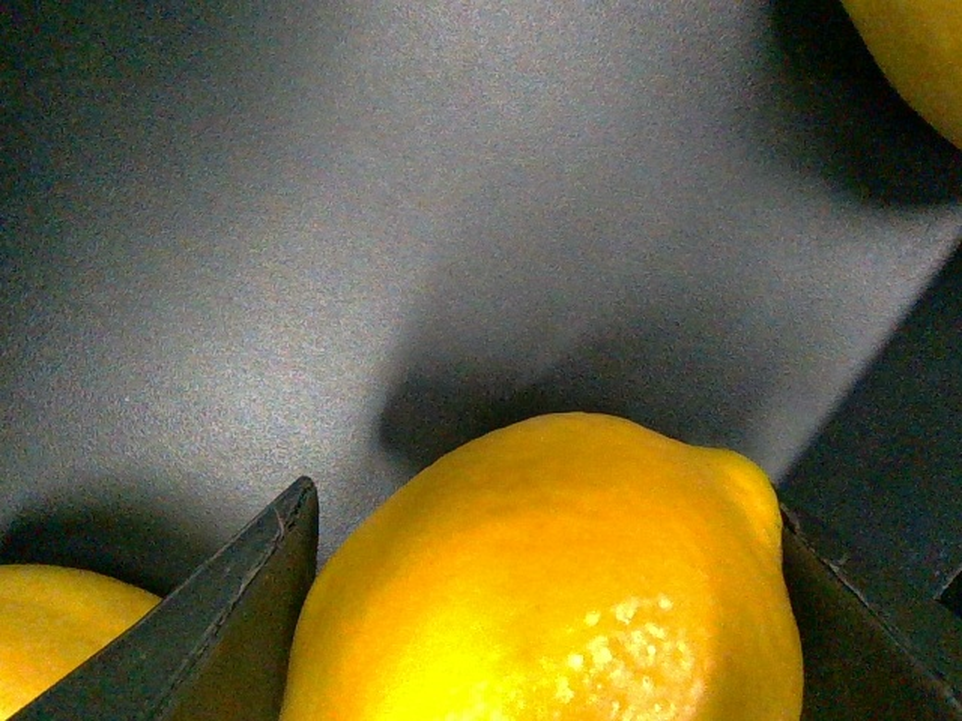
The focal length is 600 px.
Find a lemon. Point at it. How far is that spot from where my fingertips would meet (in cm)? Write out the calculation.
Where the fingertips would meet: pixel (528, 502), depth ≈ 10.0 cm
Lemon: pixel (555, 558), depth ≈ 6.5 cm
Ahead = object depth − fingertip depth = 6.5 − 10.0 = -3.5 cm
Right of the fingertips ≈ 0.0 cm
Down from the fingertips ≈ -0.2 cm
Total distance = √(ahead² + right² + down²) = √((-3.5)² + 0.0² + (-0.2)²) = 3.5 cm
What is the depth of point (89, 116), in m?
0.107
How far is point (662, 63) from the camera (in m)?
0.097
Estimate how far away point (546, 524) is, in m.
0.067
